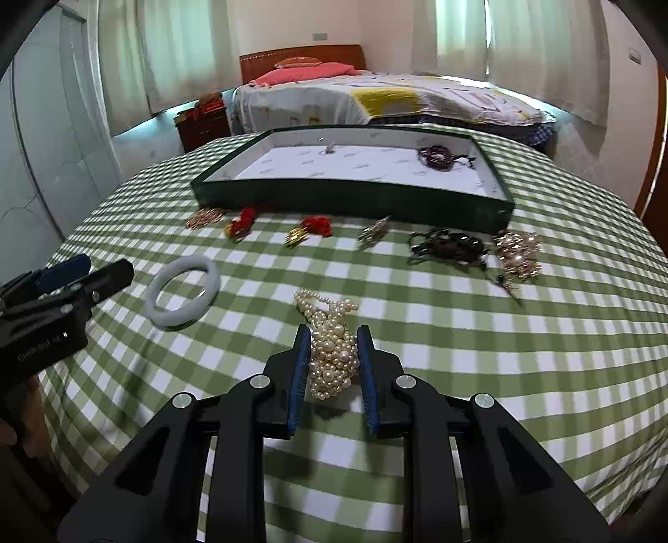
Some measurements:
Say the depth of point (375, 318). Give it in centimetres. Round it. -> 15 cm or so.
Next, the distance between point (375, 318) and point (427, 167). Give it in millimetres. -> Roughly 239 mm.
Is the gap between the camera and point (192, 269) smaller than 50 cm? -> yes
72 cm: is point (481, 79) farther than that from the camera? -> yes
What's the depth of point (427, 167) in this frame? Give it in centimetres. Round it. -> The camera is 30 cm from point (427, 167).
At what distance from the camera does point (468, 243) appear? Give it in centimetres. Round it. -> Approximately 17 cm.
